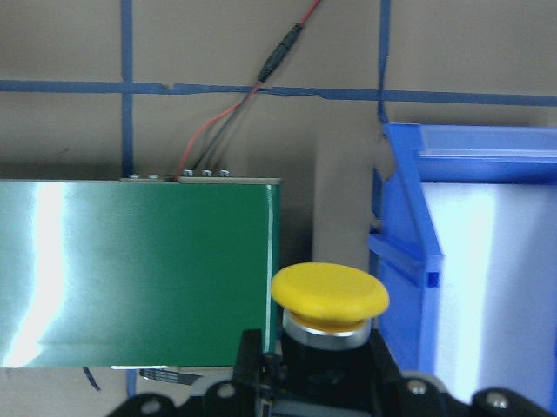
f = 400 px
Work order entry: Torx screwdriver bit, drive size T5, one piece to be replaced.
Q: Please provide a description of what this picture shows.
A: The picture shows a yellow round-topped object at a black gripper, above a surface marked with blue lines, with a green panel connected to red and black wires on the left and a blue container on the right.
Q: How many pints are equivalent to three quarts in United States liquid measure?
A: Six pints.
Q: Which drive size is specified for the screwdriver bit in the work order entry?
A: The specified drive size is T5.
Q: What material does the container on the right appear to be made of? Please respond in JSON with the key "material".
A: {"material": "plastic"}
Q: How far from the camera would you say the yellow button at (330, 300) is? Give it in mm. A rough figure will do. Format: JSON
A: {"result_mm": 135}
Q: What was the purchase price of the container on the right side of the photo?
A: The photo cannot tell this.
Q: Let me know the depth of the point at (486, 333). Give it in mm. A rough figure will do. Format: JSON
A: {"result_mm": 388}
